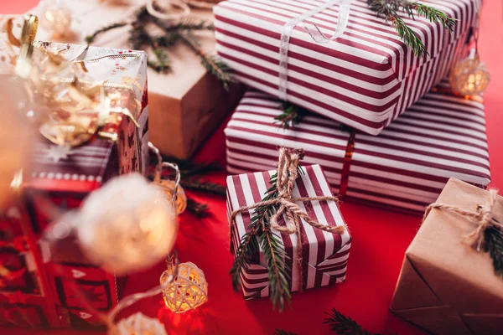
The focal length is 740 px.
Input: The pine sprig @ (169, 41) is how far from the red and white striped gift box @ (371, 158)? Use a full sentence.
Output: The segment joining the red and white striped gift box @ (371, 158) and the pine sprig @ (169, 41) has a length of 245 mm.
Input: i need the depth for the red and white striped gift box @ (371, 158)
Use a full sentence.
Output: The camera's distance to the red and white striped gift box @ (371, 158) comes out to 671 mm.
